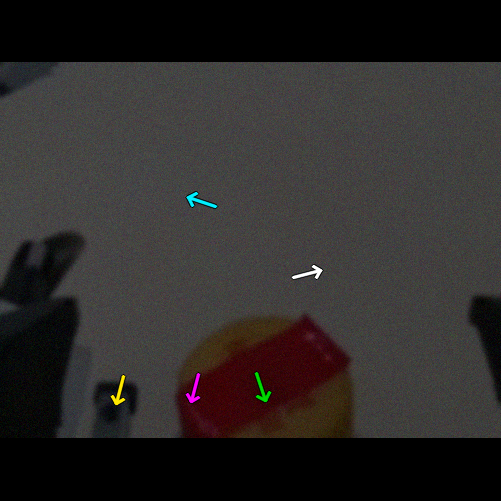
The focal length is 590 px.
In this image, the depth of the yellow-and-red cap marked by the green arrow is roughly 94 millimeters.
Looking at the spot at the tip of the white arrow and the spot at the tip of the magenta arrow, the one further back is the spot at the tip of the white arrow.
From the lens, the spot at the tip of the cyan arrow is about 471 millimeters away.
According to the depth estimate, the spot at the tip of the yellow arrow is 205 millimeters from the camera.
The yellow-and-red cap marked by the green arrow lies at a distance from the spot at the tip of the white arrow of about 294 millimeters.
